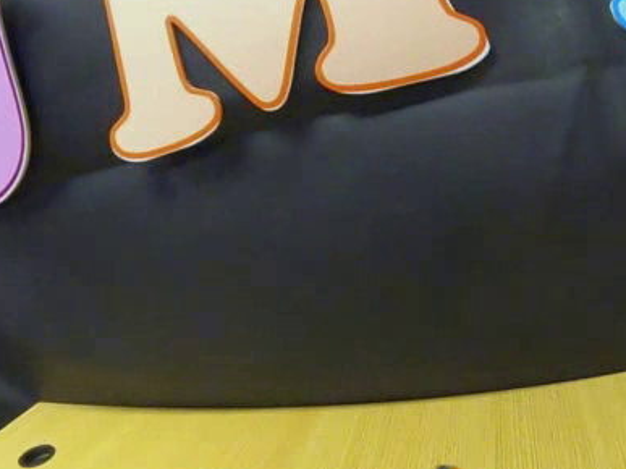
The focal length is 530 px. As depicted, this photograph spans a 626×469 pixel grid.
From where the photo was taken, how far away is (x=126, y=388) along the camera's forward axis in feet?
1.957

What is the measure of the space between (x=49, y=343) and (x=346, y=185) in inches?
17.14

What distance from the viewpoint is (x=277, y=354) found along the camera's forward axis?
531mm

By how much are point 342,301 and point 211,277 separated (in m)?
0.136

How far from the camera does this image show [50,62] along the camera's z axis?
19.01 inches

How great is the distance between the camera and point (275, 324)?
52.0 cm

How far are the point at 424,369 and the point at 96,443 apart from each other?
1.368ft

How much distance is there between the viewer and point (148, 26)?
0.452 m

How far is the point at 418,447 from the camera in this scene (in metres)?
0.420

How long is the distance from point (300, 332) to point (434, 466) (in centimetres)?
20.4

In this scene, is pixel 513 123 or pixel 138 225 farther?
pixel 138 225

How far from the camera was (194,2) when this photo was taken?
0.437 metres

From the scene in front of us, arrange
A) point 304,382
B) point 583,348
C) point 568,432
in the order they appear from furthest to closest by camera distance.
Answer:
point 304,382, point 583,348, point 568,432

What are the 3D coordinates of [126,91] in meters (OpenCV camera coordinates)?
(-0.184, -0.162, 0.472)

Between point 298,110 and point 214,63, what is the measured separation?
9.5 centimetres

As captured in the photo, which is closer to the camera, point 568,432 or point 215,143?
point 568,432

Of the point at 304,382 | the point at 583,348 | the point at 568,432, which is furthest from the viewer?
the point at 304,382

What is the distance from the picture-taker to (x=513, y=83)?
402 mm

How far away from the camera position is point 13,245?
1.785ft

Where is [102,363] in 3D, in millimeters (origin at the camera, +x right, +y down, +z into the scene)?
(-263, 178, 588)

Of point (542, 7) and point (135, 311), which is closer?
point (542, 7)

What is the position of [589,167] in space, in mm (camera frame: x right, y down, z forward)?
(240, -69, 403)

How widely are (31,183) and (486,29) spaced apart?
500 millimetres
